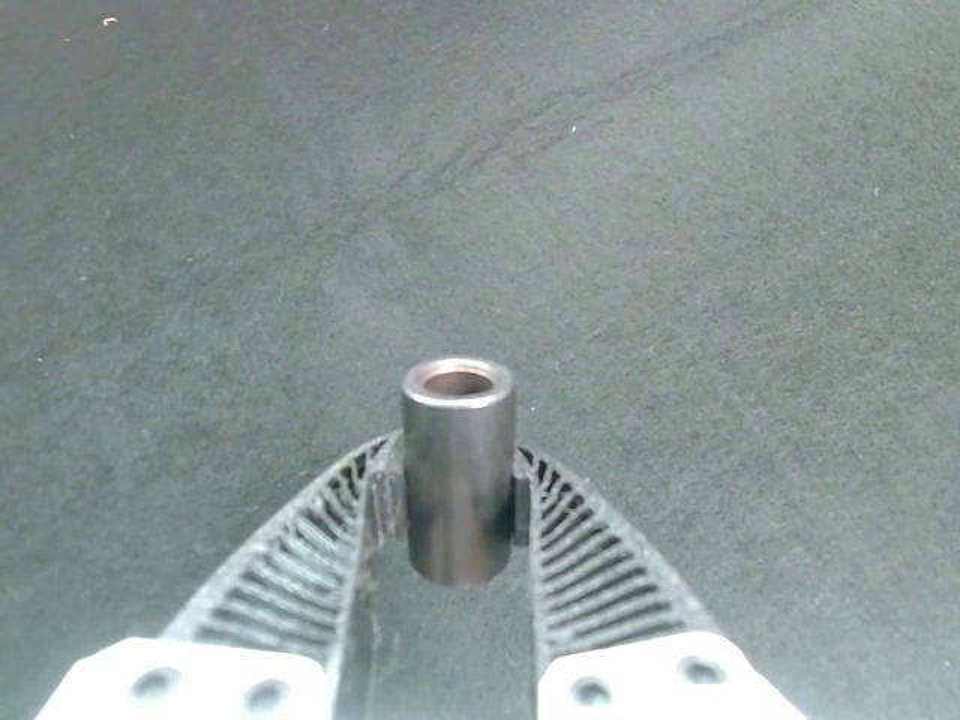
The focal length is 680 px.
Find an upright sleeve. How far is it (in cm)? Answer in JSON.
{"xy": [458, 467], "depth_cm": 11.0}
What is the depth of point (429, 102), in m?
0.245
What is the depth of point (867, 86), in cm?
23.5
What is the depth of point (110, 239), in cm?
22.5
